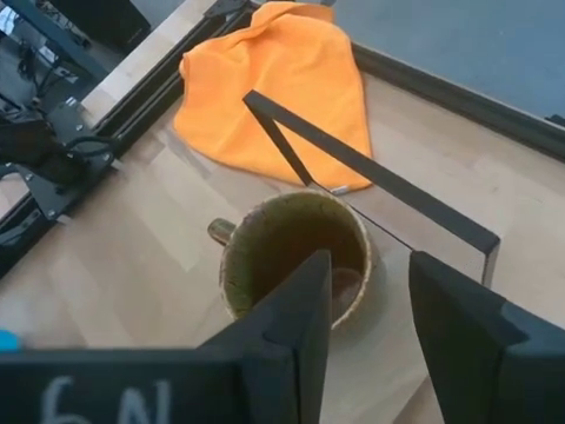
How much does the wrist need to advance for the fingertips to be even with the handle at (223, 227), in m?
0.164
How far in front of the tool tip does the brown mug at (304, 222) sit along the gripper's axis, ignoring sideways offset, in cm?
16.0
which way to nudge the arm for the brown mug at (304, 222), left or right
left
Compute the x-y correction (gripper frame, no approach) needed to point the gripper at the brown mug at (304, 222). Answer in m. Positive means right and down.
(-0.034, 0.048)
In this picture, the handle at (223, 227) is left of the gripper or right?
left
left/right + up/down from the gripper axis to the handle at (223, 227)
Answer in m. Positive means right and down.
(-0.094, 0.054)
